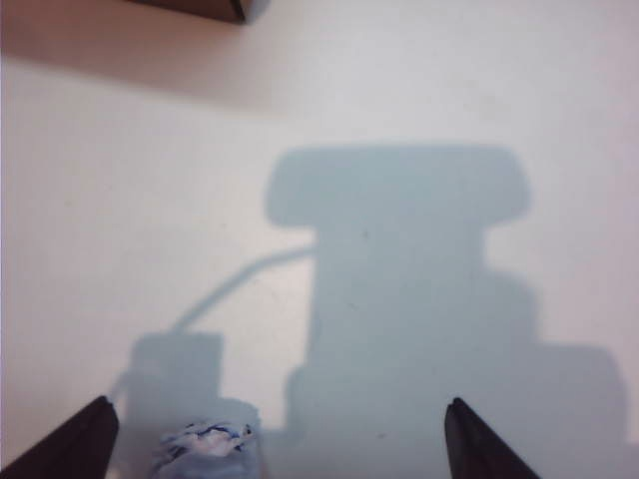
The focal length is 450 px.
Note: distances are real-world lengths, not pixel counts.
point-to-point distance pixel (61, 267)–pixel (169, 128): 2.4 in
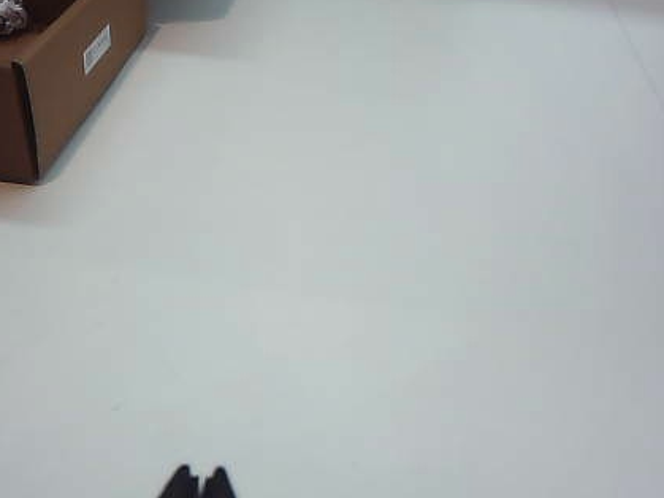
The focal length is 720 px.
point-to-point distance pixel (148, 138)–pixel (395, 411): 8.1 in
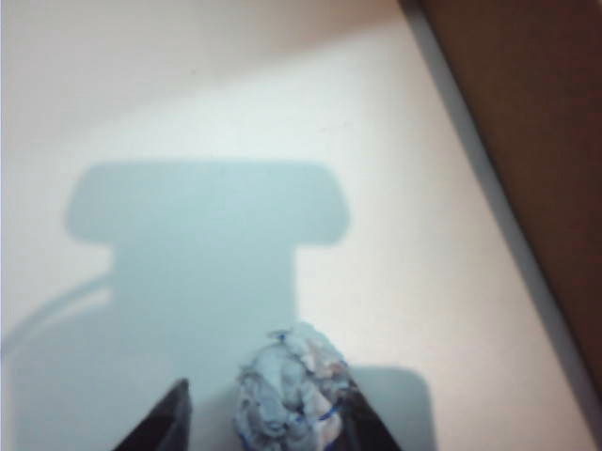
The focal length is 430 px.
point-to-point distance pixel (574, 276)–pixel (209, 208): 4.0 in
